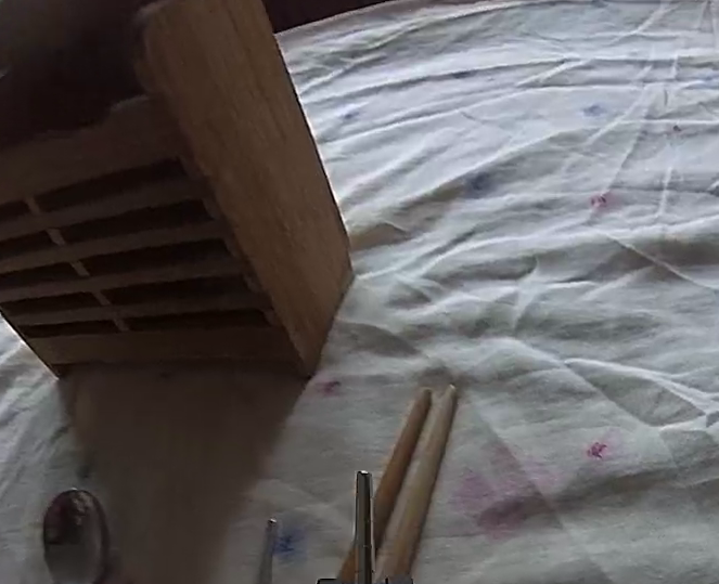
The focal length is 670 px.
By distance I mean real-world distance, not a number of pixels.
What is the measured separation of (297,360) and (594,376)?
10.4 centimetres

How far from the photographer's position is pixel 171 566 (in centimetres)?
19.6

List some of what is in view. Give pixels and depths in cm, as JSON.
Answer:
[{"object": "holder", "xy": [168, 222], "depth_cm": 20.6}]

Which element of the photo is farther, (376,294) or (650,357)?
(376,294)

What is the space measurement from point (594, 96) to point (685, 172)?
0.088 m

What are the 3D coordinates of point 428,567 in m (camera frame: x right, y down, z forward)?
(0.019, 0.075, 0.172)

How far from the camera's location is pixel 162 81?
0.170m

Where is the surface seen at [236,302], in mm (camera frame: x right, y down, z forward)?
(-42, 3, 226)

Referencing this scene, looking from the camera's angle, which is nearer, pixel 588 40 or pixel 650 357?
pixel 650 357

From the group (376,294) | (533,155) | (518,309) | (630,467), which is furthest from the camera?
(533,155)

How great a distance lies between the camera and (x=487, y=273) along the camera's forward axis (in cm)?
25.4

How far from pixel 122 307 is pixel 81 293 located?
0.059ft

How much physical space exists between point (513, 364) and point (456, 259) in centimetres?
6.3

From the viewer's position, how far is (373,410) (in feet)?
0.724

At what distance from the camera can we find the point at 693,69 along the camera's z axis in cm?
33.5

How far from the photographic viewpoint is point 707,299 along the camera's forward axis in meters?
0.211

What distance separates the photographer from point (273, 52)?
221 mm

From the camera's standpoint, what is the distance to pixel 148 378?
0.269 m
